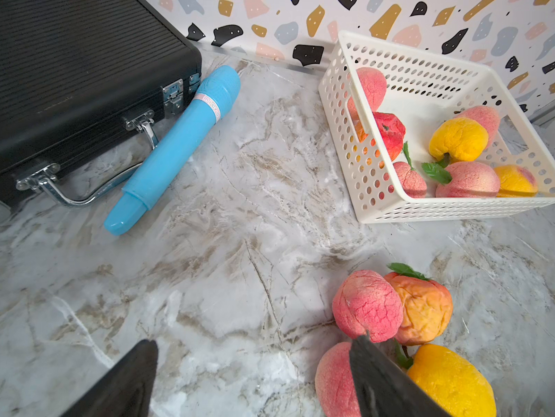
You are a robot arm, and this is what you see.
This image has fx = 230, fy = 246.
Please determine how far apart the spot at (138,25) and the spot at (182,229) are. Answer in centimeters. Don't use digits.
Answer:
twenty-one centimetres
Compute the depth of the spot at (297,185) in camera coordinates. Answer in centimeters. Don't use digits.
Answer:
thirty-two centimetres
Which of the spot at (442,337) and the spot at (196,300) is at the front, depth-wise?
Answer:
the spot at (196,300)
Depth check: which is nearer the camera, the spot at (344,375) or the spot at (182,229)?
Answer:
the spot at (344,375)
